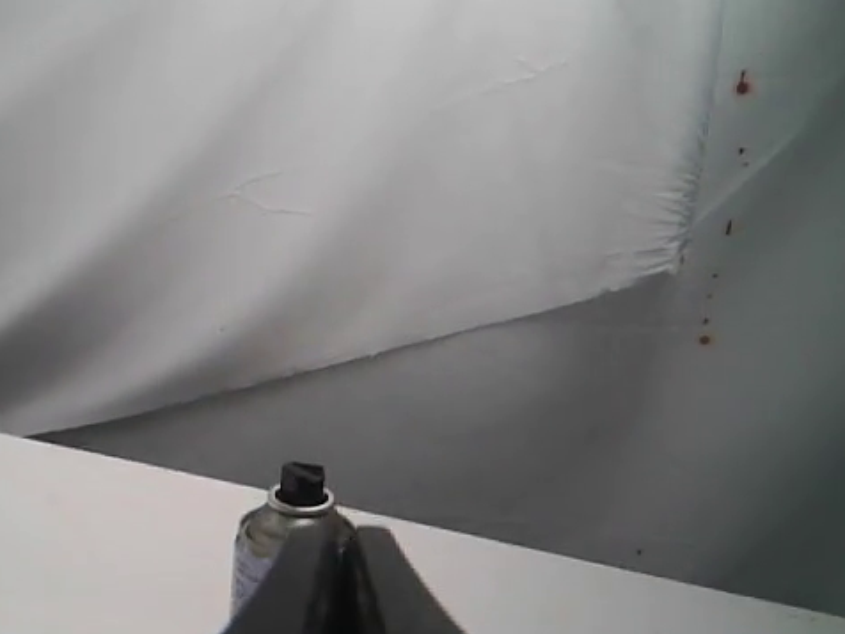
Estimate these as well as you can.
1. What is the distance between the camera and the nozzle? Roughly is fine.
16 inches
